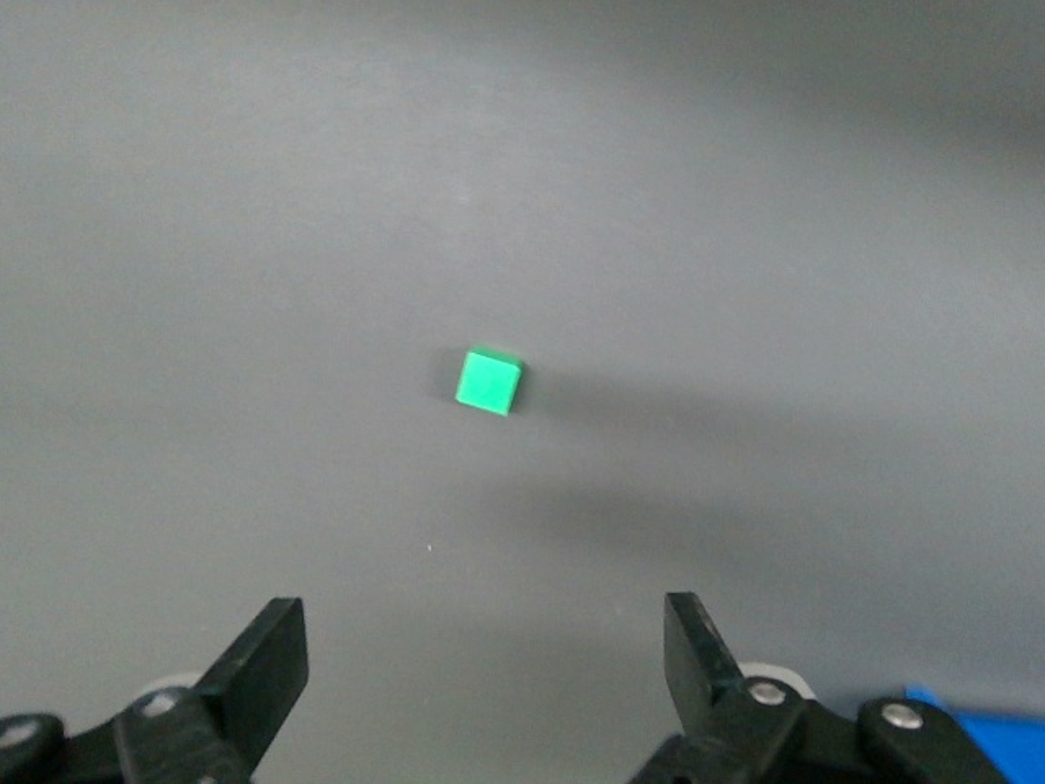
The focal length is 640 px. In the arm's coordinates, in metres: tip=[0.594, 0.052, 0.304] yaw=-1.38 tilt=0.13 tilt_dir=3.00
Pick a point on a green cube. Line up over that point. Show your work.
Green cube: pixel (492, 374)
Spot straight below the gripper: (530, 396)
Error right in the image ~ -0.026 m
Error up in the image ~ 0.020 m
Image right, in the arm's axes = (cos(yaw), sin(yaw)) = (cos(-1.38), sin(-1.38)) = (0.190, -0.982)
Image up, in the arm's axes = (-sin(yaw), cos(yaw)) = (0.982, 0.190)
Move = error right * image right + error up * image up = -0.026 * (0.190, -0.982) + 0.020 * (0.982, 0.190) = (0.015, 0.029) m
Target = tip + move = (0.594, 0.052) + (0.015, 0.029) = (0.609, 0.081) m
Distance to move = sqrt(0.015**2 + 0.029**2) = 0.033 m
Lined up before the move (within 0.02 m)? 0.033 >= 0.02, so no
